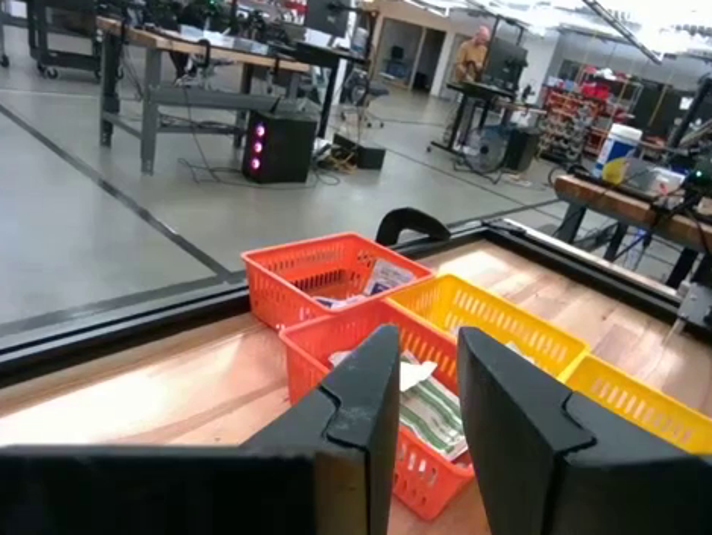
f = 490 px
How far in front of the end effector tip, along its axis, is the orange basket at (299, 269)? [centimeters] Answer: Roughly 35.9 cm ahead of the tips.
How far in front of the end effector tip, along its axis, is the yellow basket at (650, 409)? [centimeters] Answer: Roughly 22.5 cm ahead of the tips.
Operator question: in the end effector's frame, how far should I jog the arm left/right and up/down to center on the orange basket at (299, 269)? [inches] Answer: You'd move 3.8 in left and 4.3 in down.
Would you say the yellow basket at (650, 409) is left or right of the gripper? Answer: The answer is right.
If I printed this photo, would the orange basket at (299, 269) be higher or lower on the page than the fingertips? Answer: In the photo, the orange basket at (299, 269) appears higher than the fingertips.
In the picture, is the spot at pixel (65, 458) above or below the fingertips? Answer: The spot at pixel (65, 458) appears below the fingertips in the picture.
